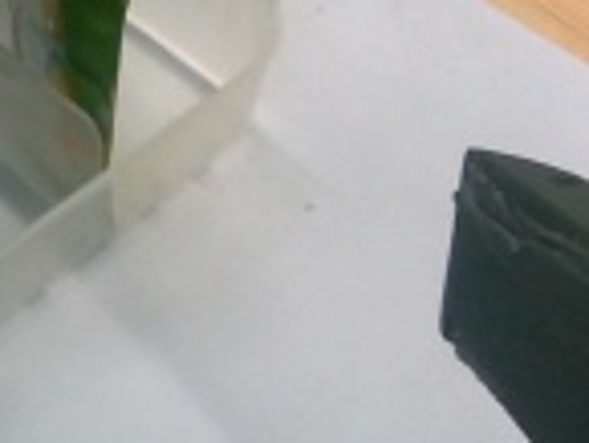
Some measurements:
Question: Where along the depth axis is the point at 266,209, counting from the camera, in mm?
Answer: 314 mm

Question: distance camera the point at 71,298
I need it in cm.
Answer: 28.3 cm

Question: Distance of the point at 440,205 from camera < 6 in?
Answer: No

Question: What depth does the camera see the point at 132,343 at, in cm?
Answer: 27.8 cm

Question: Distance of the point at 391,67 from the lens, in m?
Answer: 0.360 m

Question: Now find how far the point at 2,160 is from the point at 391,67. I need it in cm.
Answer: 15.6 cm

